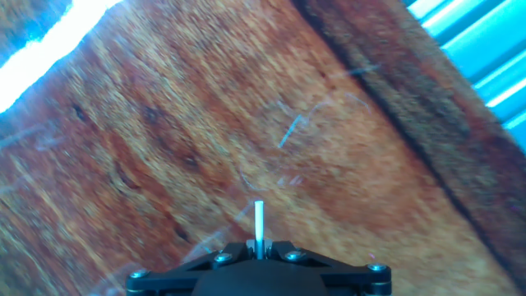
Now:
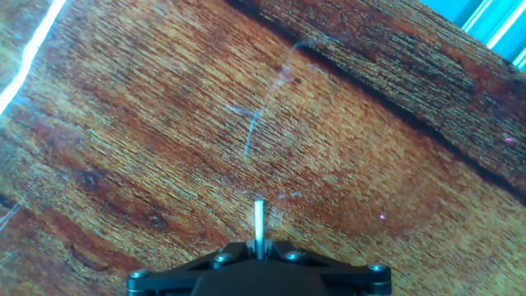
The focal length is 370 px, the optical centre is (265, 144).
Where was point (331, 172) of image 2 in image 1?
[337, 165]
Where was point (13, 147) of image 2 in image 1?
[101, 73]
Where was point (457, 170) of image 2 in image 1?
[435, 194]
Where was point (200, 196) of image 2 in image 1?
[230, 154]
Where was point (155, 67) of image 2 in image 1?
[230, 45]
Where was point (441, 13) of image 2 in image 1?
[461, 69]
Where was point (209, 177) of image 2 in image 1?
[241, 141]
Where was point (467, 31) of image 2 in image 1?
[475, 89]
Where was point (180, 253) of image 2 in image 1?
[199, 193]
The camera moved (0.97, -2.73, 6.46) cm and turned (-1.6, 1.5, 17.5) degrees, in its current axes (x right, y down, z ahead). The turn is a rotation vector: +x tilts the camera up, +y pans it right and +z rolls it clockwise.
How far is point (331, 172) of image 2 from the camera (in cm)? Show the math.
Same point in image 1: (337, 165)
Lens distortion: small
Without the rotation = (337, 165) rotated by (1.6, -1.5, -17.5) degrees = (329, 134)
Shift in y = 134 − 172 = -38 px
Pixels from centre = 134 − 144 = -10 px
Depth = (focal length × move down − pixels from centre × move ahead) / shift = (370 × (-2.73) − (-10) × 6.46) / (-38) = (-1010.1 − (-64.6)) / (-38) = -945.5 / (-38) = 24.9 cm
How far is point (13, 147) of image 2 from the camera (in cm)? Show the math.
Same point in image 1: (101, 73)
Lens distortion: small
Without the rotation = (101, 73) rotated by (1.6, -1.5, -17.5) degrees = (73, 117)
Shift in x = 73 − 13 = 60 px
Pixels from centre = 73 − 265 = -192 px
Depth = (focal length × move right − pixels from centre × move ahead) / shift = (370 × 0.97 − (-192) × 6.46) / 60 = (358.9 − (-1240.32)) / 60 = 1599.22 / 60 = 26.7 cm
